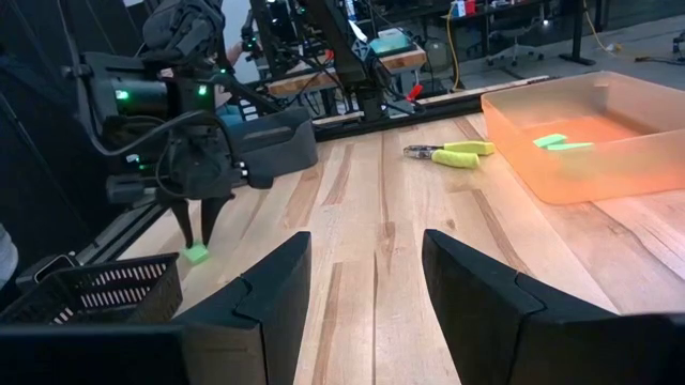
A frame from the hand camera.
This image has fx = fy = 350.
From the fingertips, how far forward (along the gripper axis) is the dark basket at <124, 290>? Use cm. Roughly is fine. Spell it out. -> twenty-one centimetres
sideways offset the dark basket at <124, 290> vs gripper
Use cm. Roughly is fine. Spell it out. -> twenty-four centimetres to the left
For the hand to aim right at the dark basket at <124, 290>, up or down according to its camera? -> down
